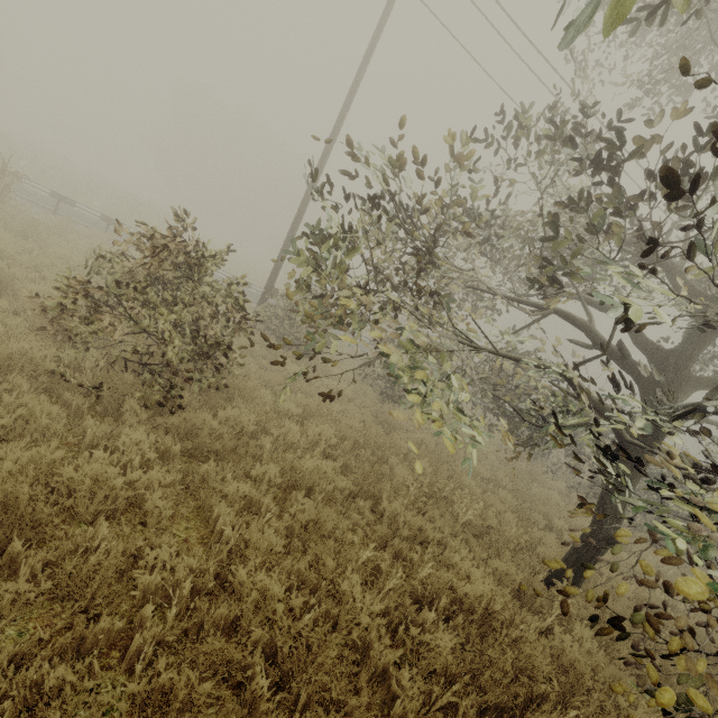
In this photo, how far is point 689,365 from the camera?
5.82 meters

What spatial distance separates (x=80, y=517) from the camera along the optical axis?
359 cm

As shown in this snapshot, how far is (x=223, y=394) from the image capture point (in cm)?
671

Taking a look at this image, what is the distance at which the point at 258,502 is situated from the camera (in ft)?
16.0

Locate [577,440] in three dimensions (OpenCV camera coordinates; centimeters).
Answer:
(803, 299, 1320)

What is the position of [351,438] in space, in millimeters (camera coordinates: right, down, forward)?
(-155, 1680, 7625)

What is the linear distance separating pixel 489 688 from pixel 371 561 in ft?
5.28

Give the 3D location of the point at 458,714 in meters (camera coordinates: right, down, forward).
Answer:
(0.90, 3.22, 3.26)

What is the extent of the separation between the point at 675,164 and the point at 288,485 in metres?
6.07

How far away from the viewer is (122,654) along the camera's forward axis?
2770 millimetres

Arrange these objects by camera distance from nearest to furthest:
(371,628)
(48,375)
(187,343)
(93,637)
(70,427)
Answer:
1. (93,637)
2. (371,628)
3. (70,427)
4. (48,375)
5. (187,343)

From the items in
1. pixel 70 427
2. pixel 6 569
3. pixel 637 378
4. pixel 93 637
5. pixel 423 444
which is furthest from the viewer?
pixel 423 444

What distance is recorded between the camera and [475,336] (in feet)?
19.9

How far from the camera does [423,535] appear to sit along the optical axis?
5414mm

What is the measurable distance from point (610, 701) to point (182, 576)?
17.0 feet

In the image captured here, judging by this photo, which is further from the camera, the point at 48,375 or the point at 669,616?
the point at 48,375

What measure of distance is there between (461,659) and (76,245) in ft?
50.0

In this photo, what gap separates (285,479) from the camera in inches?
216

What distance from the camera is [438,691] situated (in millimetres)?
3188

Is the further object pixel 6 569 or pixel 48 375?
pixel 48 375

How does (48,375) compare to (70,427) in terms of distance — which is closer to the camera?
(70,427)

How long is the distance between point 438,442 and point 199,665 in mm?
9278

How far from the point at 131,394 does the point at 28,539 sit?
244cm
